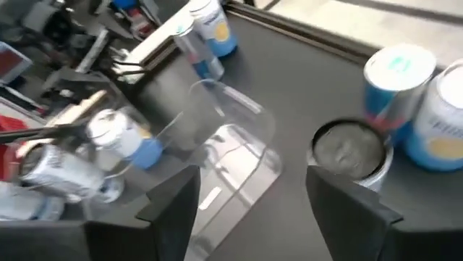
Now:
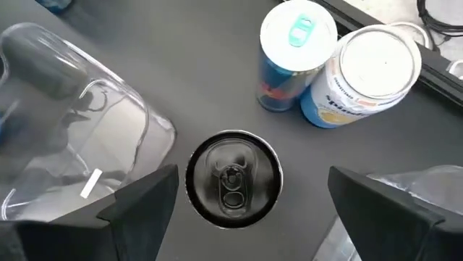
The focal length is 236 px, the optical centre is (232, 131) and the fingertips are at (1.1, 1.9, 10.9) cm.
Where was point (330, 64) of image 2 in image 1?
[430, 91]
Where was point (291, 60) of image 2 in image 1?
[394, 82]
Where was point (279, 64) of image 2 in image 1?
[383, 87]
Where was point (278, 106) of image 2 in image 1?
[382, 143]
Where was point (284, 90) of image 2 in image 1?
[387, 117]
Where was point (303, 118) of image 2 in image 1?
[411, 163]
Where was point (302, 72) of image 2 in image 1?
[403, 92]
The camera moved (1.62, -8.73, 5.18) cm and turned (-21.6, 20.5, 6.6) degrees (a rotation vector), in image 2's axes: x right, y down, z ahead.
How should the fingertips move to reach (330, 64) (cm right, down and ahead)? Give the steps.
Same point in image 1: (430, 91)
Lens distortion: small
Without the rotation = (430, 91) rotated by (21.6, -20.5, -6.6) degrees = (323, -11)
Disparity in y = -11 - 64 = -75 px
Pixels from centre = -11 - 131 = -142 px
Depth = (focal length * move down - pixels from centre * move ahead) / disparity = (236 * (-8.73) - (-142) * 5.18) / (-75) = (-2060.28 - (-735.56)) / (-75) = -1324.72 / (-75) = 17.7 cm
Right of the camera = (x - centre x) * depth / focal length = (330 - 232) * 17.7 / 236 = 7.3 cm
Down from the camera = (y - centre y) * depth / focal length = (64 - 131) * 17.7 / 236 = -5.0 cm
Offset = (right, down, depth) - fingertips = (7.3, -5.0, 17.7) - (1.1, 1.9, 10.9) = (6.2, -6.9, 6.8) cm
Is that point where the fingertips would close? no
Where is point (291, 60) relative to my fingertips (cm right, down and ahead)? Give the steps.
Same point in image 1: (394, 82)
Lens distortion: small
Without the rotation = (394, 82) rotated by (21.6, -20.5, -6.6) degrees = (295, -21)
Disparity in y = -21 - 60 = -81 px
Pixels from centre = -21 - 131 = -152 px
Depth = (focal length * move down - pixels from centre * move ahead) / disparity = (236 * (-8.73) - (-152) * 5.18) / (-81) = (-2060.28 - (-787.36)) / (-81) = -1272.92 / (-81) = 15.7 cm
Right of the camera = (x - centre x) * depth / focal length = (291 - 232) * 15.7 / 236 = 3.9 cm
Down from the camera = (y - centre y) * depth / focal length = (60 - 131) * 15.7 / 236 = -4.7 cm
Offset = (right, down, depth) - fingertips = (3.9, -4.7, 15.7) - (1.1, 1.9, 10.9) = (2.8, -6.6, 4.8) cm
Is that point where the fingertips would close? no
